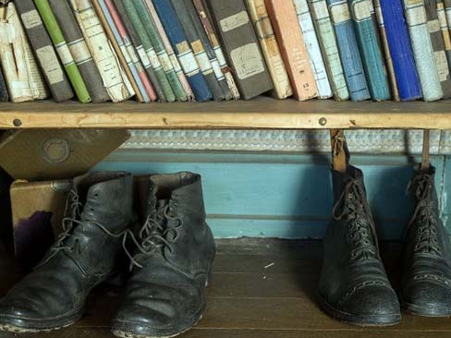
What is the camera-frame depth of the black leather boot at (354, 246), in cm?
140.9
